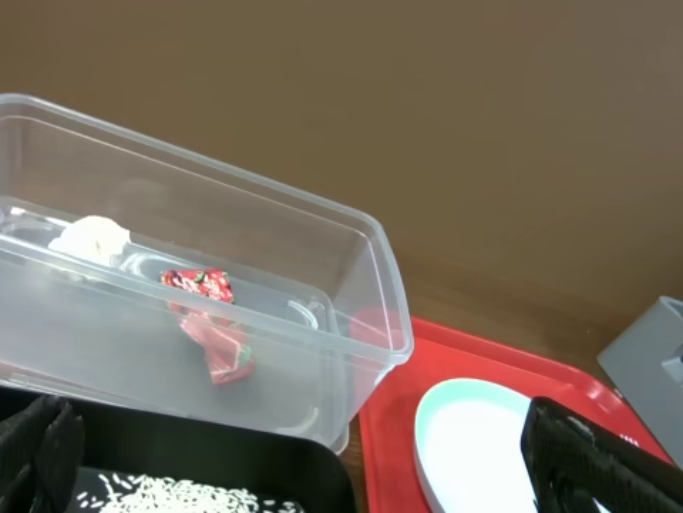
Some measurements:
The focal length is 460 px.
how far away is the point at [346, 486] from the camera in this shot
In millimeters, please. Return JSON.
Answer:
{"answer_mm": 240}
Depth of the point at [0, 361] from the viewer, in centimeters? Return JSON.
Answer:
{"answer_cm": 25.4}
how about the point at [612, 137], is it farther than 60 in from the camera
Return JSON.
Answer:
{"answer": false}
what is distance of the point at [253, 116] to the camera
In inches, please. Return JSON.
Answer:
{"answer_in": 21.9}
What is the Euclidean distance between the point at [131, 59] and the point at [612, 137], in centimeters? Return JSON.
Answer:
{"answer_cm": 59.6}
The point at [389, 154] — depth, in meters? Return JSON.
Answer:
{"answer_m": 0.596}
